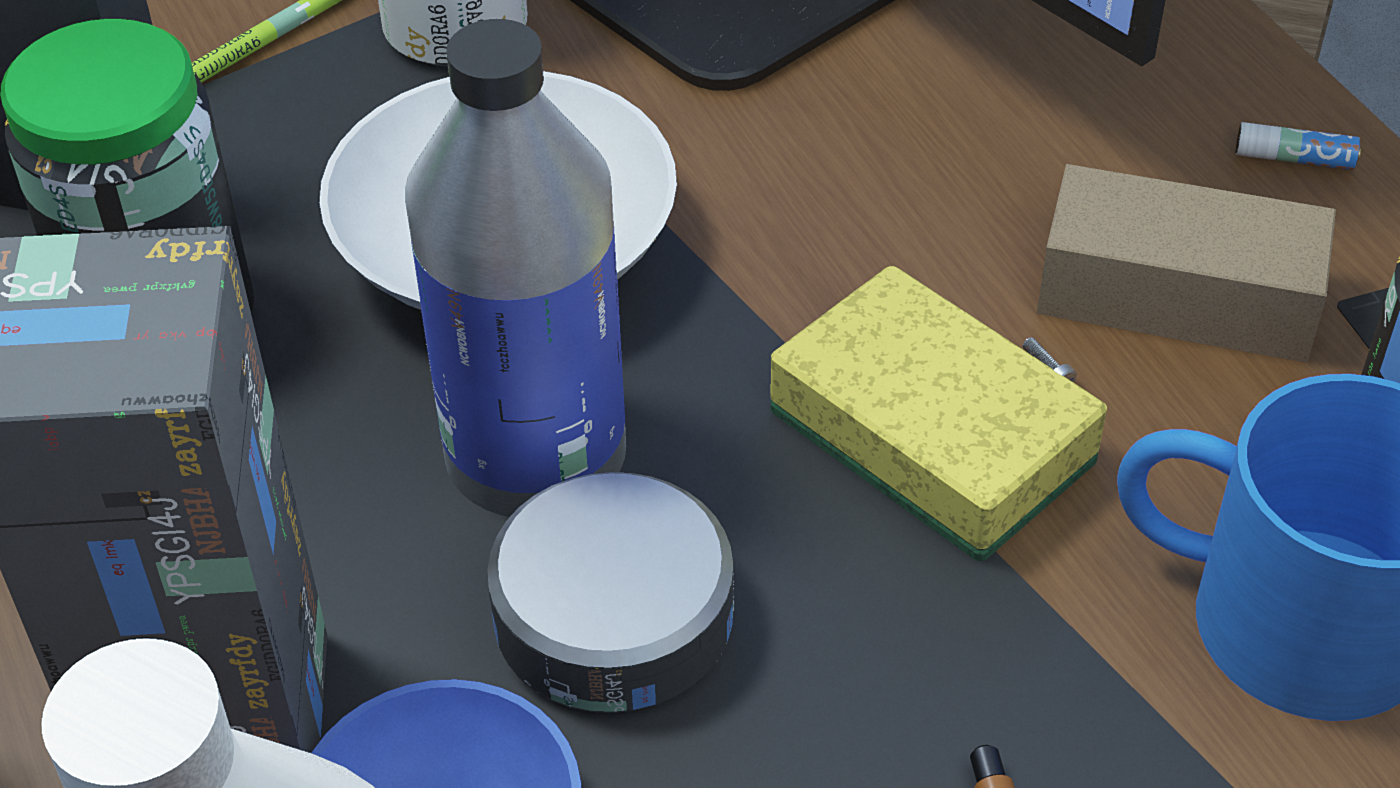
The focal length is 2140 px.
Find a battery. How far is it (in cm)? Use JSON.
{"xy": [1298, 146], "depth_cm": 91.3}
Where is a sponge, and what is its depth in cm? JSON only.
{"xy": [936, 411], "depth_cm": 78.4}
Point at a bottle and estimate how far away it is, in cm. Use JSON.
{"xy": [516, 278], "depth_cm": 70.2}
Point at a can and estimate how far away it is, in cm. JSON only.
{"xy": [611, 592], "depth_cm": 72.7}
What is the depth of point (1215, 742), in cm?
72.6
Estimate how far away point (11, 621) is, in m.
0.77
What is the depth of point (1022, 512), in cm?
77.9
